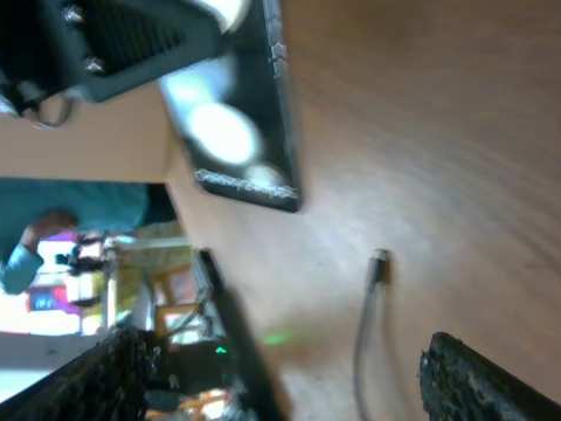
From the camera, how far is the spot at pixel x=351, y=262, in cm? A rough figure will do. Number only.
32

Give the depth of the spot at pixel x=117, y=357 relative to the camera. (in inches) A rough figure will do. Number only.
3

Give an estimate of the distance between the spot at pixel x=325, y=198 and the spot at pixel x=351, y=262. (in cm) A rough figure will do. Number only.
7

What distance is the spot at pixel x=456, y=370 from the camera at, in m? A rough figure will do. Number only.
0.08

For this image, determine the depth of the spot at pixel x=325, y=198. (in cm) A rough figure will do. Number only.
36

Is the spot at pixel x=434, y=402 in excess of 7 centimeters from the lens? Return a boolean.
True

